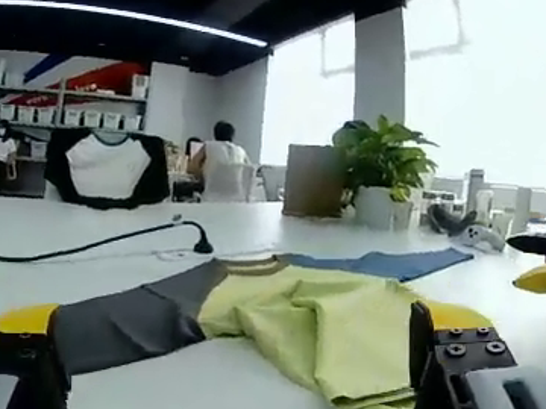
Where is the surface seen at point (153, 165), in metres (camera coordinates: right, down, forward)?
(-0.451, -0.142, 1.146)

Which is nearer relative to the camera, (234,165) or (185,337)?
(185,337)

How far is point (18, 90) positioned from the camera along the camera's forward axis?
11.680ft

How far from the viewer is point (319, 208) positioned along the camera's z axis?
112.4 cm

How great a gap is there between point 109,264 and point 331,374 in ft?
1.217

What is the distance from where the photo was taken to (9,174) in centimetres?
337.2

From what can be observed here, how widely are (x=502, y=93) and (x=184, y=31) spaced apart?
4.134m

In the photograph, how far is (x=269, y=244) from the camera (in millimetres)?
695

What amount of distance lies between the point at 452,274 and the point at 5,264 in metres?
0.754

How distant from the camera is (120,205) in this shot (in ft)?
2.997

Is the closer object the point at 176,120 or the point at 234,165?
the point at 234,165

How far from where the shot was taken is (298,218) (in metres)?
1.060

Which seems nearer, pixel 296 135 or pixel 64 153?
pixel 64 153

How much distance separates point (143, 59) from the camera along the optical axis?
4751 millimetres

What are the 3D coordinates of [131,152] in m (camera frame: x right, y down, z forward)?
(-0.537, -0.191, 1.113)

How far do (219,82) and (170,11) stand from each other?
224.8 centimetres

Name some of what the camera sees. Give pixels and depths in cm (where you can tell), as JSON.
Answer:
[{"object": "blue sleeve", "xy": [384, 261], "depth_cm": 59.2}, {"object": "black cable", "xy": [72, 249]}, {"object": "dark grey sleeve", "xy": [103, 330], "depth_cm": 26.6}]

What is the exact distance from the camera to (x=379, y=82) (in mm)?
2817
